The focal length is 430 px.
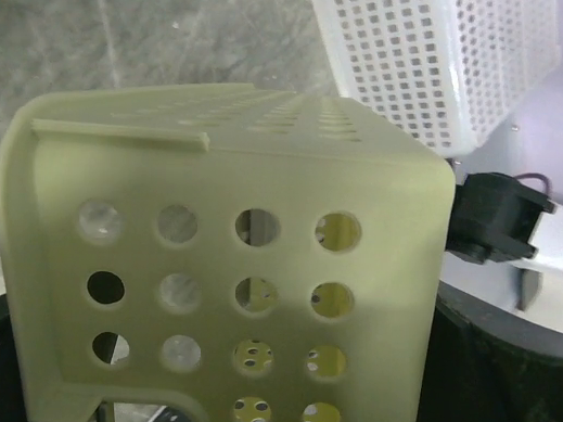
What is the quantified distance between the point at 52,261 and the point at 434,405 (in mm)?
80

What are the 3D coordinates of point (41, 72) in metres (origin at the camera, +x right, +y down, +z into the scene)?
(-0.144, -0.084, 0.248)

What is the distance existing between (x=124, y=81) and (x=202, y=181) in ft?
0.79

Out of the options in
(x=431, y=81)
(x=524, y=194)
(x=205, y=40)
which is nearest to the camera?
(x=205, y=40)

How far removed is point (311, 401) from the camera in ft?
0.27

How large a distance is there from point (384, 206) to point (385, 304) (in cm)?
1.8

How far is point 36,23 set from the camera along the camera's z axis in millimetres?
240

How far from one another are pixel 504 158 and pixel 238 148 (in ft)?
2.40

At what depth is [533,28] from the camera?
41.5 centimetres

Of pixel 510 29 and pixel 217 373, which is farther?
pixel 510 29

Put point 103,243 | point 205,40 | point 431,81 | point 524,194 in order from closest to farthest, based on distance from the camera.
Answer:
1. point 103,243
2. point 205,40
3. point 431,81
4. point 524,194

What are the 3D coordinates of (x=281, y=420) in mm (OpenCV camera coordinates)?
(0, 41, 83)

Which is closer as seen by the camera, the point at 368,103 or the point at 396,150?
the point at 396,150

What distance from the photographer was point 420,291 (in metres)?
0.08

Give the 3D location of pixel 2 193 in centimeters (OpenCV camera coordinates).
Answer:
(-4.5, -0.3, 6.6)

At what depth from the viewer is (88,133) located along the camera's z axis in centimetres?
6.9

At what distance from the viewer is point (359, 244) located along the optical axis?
75 millimetres

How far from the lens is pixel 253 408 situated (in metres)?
0.08

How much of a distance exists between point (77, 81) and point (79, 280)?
229 mm

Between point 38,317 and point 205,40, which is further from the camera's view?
point 205,40

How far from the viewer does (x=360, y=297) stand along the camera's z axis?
7.7 cm

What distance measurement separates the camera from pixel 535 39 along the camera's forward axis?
42.3 centimetres
